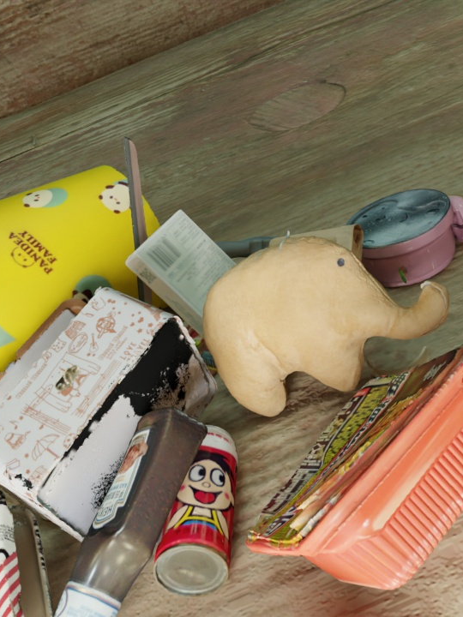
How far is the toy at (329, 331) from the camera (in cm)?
66.4
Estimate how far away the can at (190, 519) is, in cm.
60.3
